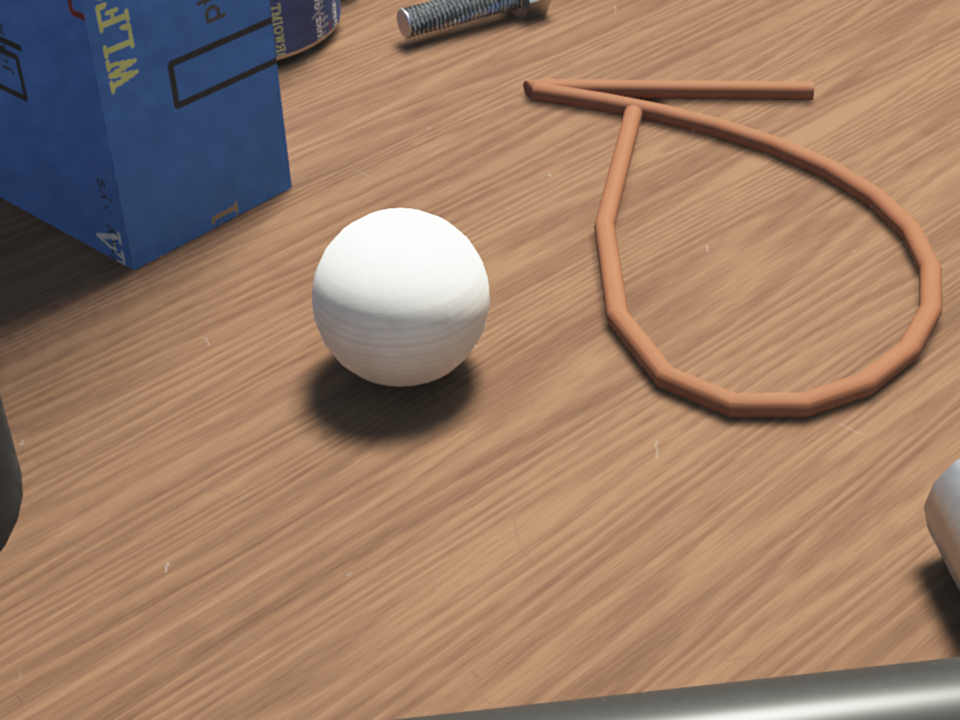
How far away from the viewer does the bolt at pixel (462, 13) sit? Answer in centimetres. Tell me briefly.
It's roughly 50.7 cm from the lens.
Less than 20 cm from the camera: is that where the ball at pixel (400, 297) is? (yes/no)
No
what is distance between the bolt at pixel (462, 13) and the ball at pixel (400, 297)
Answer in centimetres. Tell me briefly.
Approximately 20.2 cm.
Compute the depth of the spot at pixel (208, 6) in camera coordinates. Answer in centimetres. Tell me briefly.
Estimated at 38.7 cm.
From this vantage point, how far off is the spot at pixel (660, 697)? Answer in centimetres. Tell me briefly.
Roughly 24.8 cm.
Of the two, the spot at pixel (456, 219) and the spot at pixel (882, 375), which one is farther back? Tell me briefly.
The spot at pixel (456, 219) is more distant.
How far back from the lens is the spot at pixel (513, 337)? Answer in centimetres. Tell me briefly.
It's 37.2 cm away.
